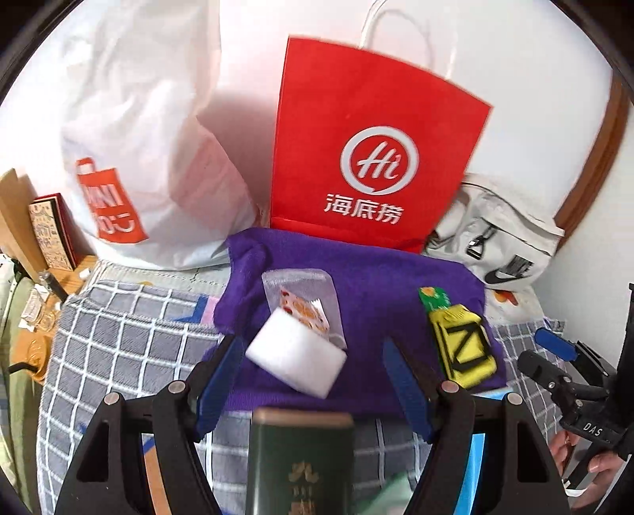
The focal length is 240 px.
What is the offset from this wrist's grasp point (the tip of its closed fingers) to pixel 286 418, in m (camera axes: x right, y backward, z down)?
(-0.020, -0.027, 0.071)

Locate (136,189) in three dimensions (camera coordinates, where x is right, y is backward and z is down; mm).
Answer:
(-149, -156, -72)

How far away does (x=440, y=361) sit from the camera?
26.0cm

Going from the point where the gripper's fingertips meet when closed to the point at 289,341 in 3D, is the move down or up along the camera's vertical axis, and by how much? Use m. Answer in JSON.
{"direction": "down", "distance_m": 0.022}

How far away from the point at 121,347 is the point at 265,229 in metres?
0.233

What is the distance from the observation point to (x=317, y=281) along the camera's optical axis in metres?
0.303

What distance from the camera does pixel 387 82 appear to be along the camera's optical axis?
0.168 meters

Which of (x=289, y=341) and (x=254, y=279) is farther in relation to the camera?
(x=254, y=279)

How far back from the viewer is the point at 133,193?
0.158 meters

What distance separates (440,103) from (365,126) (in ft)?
0.286

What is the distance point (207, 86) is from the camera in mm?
145

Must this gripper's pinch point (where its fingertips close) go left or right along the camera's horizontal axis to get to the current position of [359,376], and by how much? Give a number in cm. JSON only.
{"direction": "right", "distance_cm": 4.9}

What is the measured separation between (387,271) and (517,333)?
0.992 feet

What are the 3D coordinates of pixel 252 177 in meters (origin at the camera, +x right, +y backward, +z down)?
(-0.092, -0.339, -0.147)

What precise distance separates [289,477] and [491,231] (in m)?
0.407

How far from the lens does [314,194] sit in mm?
276

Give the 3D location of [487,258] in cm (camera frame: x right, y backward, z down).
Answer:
(28.6, -32.5, -2.7)

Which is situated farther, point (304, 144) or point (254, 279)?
point (254, 279)

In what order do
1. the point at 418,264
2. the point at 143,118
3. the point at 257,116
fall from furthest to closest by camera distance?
the point at 418,264, the point at 257,116, the point at 143,118

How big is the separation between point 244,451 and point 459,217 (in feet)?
1.354

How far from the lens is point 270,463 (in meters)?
0.133

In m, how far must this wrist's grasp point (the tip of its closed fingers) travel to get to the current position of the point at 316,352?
0.088

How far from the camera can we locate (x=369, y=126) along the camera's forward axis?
0.206 m

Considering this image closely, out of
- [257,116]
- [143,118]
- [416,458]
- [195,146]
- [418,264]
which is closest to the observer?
[143,118]

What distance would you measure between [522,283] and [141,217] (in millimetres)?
627

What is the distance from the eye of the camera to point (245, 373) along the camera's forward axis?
198 millimetres

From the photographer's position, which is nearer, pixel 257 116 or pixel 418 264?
pixel 257 116
